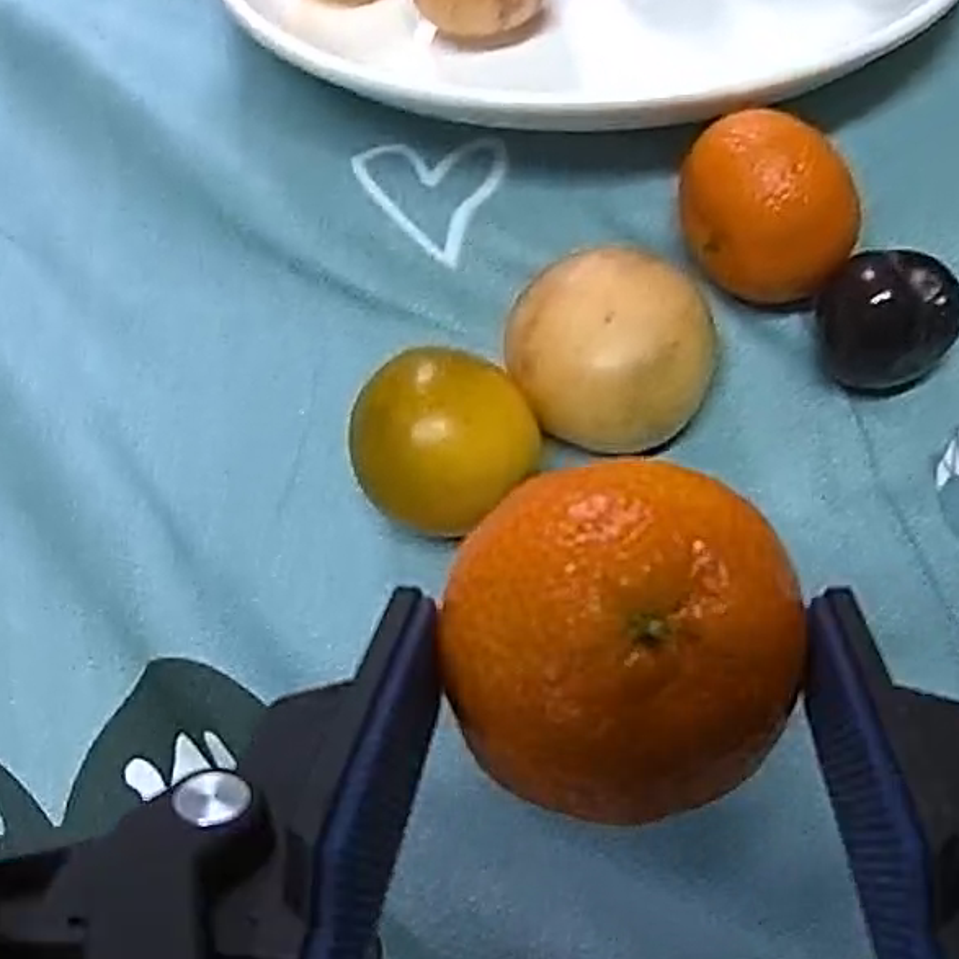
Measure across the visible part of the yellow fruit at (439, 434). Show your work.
Physical size ≈ 3.8 cm
Opposite edges: (369, 499), (506, 373)
Size in pixels = √((506 − 369)² + (499 − 373)²) = 186 px
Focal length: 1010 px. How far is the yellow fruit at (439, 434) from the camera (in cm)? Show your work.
Depth = focal length × physical size / size in pixels = 1010 × 3.8 / 186 = 20.6 cm
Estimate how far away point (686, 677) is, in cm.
10.4
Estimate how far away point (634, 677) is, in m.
0.102
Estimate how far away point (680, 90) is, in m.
0.226
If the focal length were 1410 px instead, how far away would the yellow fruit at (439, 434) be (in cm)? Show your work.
Depth = focal length × physical size / size in pixels = 1410 × 3.8 / 186 = 28.8 cm
